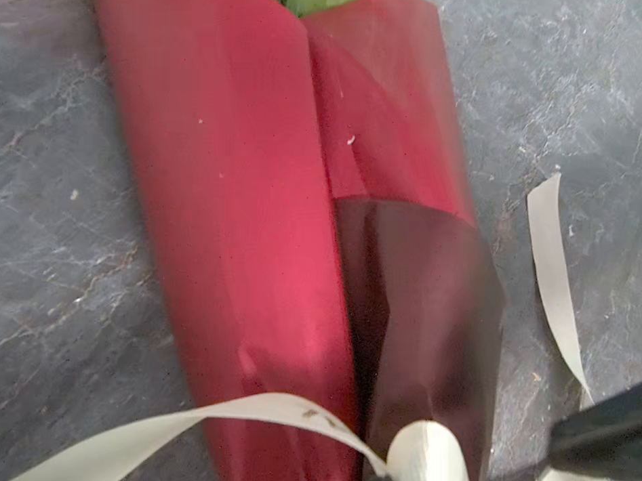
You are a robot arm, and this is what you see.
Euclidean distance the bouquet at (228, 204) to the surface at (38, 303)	7.9 cm
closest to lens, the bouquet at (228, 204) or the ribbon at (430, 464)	the ribbon
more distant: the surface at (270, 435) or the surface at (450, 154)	the surface at (450, 154)
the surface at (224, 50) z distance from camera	16.6 cm
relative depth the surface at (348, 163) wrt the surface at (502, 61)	-15.4 cm
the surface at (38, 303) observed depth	17.7 cm
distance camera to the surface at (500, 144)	28.4 cm
